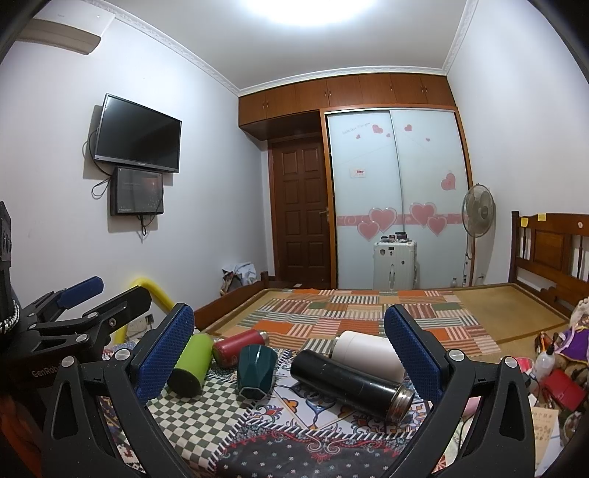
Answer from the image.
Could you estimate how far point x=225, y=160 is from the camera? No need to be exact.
roughly 2.2 m
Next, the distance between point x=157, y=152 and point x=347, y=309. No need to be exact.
roughly 1.5 m
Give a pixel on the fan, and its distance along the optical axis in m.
x=478, y=213, 1.3 m
